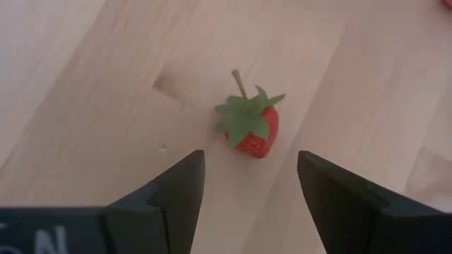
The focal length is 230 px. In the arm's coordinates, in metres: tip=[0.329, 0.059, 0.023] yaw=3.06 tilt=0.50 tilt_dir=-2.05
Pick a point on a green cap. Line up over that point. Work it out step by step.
Green cap: at (252, 128)
Where the gripper would land: (231, 161)
Gap right in the picture ≈ 0.004 m
Gap up in the picture ≈ 0.018 m
Picture right, in the arm's axes = (cos(yaw), sin(yaw)) = (cos(3.06), sin(3.06)) = (-0.997, 0.082)
Picture up, in the arm's axes = (-sin(yaw), cos(yaw)) = (-0.082, -0.997)
Move = gap right * picture right + gap up * picture up = 0.004 * (-0.997, 0.082) + 0.018 * (-0.082, -0.997) = (-0.005, -0.018) m
Goal = tip + move = (0.329, 0.059) + (-0.005, -0.018) = (0.324, 0.041) m
Distance to move = sqrt((-0.005)^2 + (-0.018)^2) = 0.019 m
Lined up before the move (within 0.02 m)? 0.019 < 0.02, so yes
